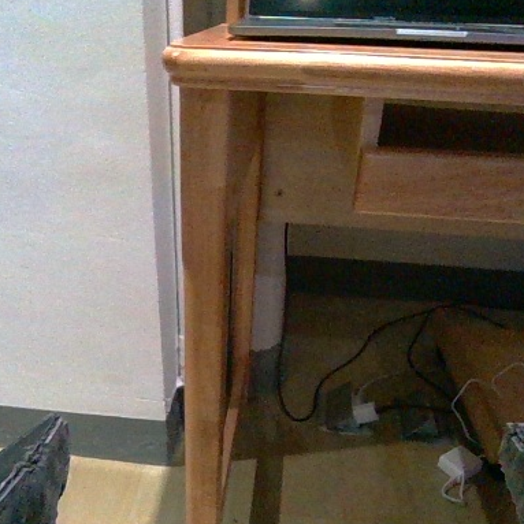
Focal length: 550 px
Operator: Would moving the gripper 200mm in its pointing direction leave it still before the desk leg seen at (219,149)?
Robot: yes
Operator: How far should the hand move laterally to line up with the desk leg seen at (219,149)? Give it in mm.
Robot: 20 left
